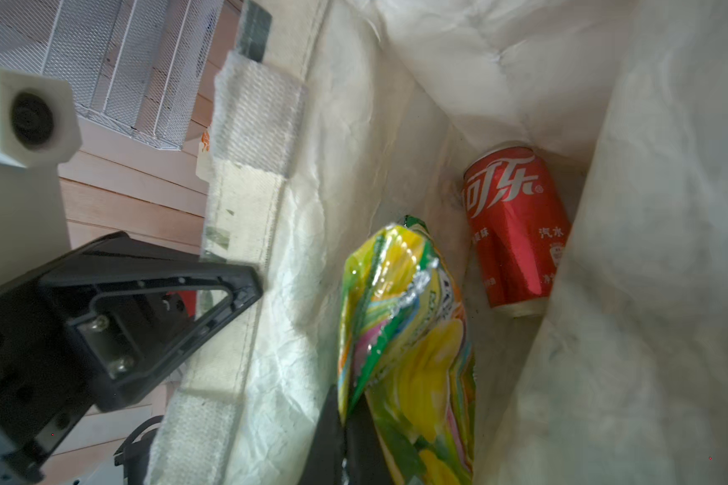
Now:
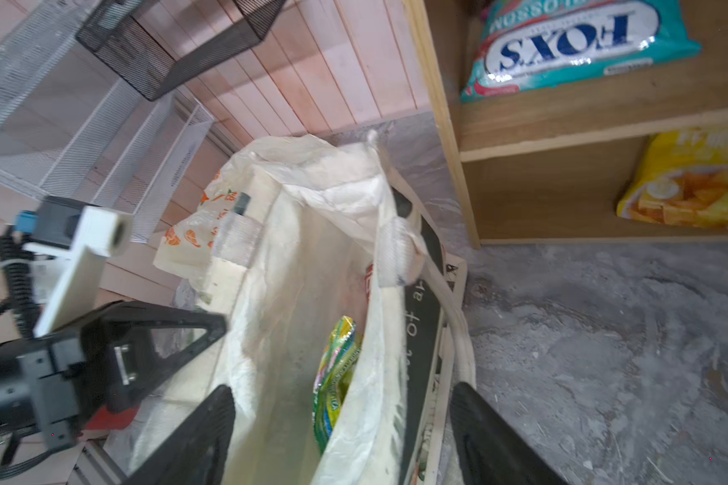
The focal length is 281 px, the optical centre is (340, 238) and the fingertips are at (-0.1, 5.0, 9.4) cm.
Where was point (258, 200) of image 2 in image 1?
[288, 24]
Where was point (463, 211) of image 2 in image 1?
out of view
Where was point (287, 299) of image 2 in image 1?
[359, 232]
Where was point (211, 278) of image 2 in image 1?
[221, 201]
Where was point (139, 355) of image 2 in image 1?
[127, 332]
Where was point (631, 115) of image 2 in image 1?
out of view
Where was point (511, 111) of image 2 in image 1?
out of view
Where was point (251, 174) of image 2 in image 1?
out of view
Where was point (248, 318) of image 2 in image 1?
[295, 269]
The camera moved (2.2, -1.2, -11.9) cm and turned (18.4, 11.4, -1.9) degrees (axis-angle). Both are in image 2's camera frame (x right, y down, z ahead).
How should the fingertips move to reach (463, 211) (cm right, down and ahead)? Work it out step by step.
Same point in image 1: out of view, so can't triangulate
Depth by eye ≈ 30.3 cm
Right of the camera ≈ 13.3 cm
Down from the camera ≈ -2.7 cm
From the fingertips = (right, down, depth) − fingertips = (13.3, -2.7, 30.3) − (-0.1, 5.0, 9.4) = (13.4, -7.7, 20.9) cm
Is that point where the fingertips would close? no
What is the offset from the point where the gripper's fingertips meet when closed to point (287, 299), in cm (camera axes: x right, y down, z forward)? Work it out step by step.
Same point in image 1: (359, 232)
Lens distortion: small, but non-square pixels can throw off triangulation
Depth by eye ≈ 27.3 cm
Right of the camera ≈ -5.2 cm
Down from the camera ≈ 5.5 cm
From the fingertips = (right, down, depth) − fingertips = (-5.2, 5.5, 27.3) − (-0.1, 5.0, 9.4) = (-5.1, 0.5, 17.9) cm
Is that point where the fingertips would close? no
